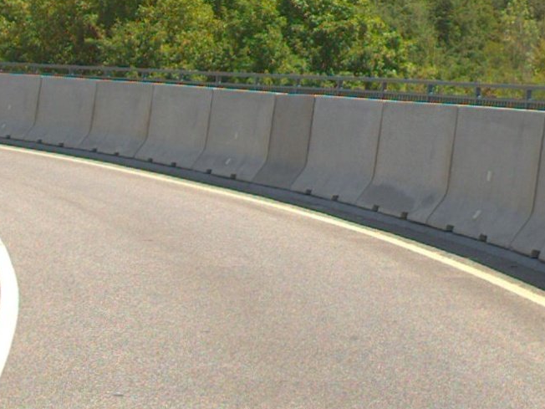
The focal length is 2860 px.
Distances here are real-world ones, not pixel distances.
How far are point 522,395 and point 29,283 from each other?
6.75 m

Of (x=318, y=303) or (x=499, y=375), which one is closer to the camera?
(x=499, y=375)

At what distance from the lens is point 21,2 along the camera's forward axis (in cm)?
6973

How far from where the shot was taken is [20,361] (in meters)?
15.1

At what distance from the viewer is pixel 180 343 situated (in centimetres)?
1623

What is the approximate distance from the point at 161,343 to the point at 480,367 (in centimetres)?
204

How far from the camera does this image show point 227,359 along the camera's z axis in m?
15.4

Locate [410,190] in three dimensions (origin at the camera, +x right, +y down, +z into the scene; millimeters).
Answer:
(1409, -141, 29120)

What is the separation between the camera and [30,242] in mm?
24793

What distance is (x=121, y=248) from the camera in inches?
943

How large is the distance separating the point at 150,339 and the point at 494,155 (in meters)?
9.93

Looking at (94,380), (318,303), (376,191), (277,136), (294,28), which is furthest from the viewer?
(294,28)

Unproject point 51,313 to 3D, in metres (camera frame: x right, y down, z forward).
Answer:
(-1.38, 0.67, 17.92)

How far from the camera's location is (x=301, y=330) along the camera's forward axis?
56.1 feet

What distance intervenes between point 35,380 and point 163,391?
74cm

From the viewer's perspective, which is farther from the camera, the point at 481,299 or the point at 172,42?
the point at 172,42

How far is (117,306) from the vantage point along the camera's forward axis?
1862 cm

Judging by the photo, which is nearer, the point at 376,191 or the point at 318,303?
the point at 318,303

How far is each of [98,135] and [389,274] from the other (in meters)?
25.1

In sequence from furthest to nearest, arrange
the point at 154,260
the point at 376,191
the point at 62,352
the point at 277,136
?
the point at 277,136 > the point at 376,191 > the point at 154,260 > the point at 62,352

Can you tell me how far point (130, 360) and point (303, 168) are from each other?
19508mm

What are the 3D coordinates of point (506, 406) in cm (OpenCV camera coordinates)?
(110, 95, 1354)

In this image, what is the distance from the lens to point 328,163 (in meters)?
33.6
